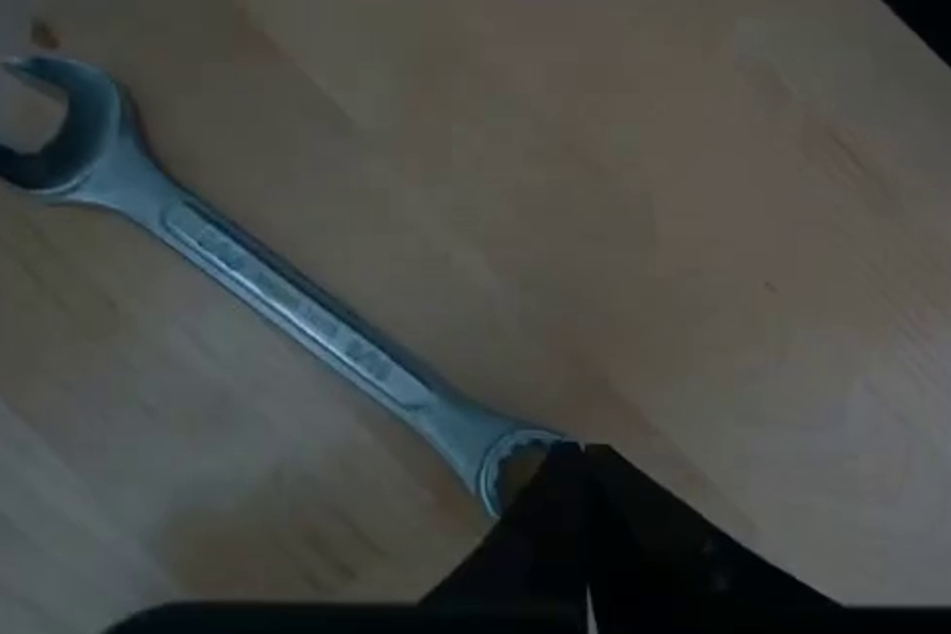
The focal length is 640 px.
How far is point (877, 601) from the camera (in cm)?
14.1
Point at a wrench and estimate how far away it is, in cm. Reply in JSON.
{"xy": [90, 169], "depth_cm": 12.2}
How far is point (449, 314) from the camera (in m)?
0.13
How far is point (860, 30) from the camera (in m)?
0.16
